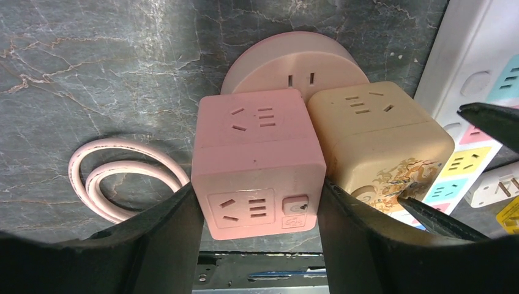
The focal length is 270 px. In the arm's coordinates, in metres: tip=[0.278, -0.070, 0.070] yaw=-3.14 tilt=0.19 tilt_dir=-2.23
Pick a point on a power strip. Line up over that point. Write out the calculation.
Power strip: at (470, 73)
Going straight down, the gripper lands at: (260, 181)
Offset right in the image: about 0.136 m
Offset up in the image: about 0.039 m
Image right, in the arm's axes = (cos(yaw), sin(yaw)) = (cos(-3.14), sin(-3.14)) = (-1.000, -0.002)
Image up, in the arm's axes = (-sin(yaw), cos(yaw)) = (0.002, -1.000)
Move = offset right * image right + offset up * image up = 0.136 * (-1.000, -0.002) + 0.039 * (0.002, -1.000) = (-0.136, -0.039) m
Target = tip + move = (0.278, -0.070) + (-0.136, -0.039) = (0.142, -0.109) m
Length of the move = sqrt((-0.136)^2 + (-0.039)^2) = 0.141 m
Lined up before the move (within 0.02 m)? 0.141 >= 0.02, so no
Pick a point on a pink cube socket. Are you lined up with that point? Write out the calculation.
Pink cube socket: at (258, 171)
Going straight down, the gripper lands at: (260, 181)
Offset right in the image: about -0.003 m
Offset up in the image: about 0.033 m
Image right, in the arm's axes = (cos(yaw), sin(yaw)) = (cos(-3.14), sin(-3.14)) = (-1.000, -0.002)
Image up, in the arm's axes = (-sin(yaw), cos(yaw)) = (0.002, -1.000)
Move = offset right * image right + offset up * image up = -0.003 * (-1.000, -0.002) + 0.033 * (0.002, -1.000) = (0.003, -0.033) m
Target = tip + move = (0.278, -0.070) + (0.003, -0.033) = (0.281, -0.103) m
Length of the move = sqrt(0.003^2 + (-0.033)^2) = 0.033 m
Lined up (within 0.02 m)? 0.033 >= 0.02, so no
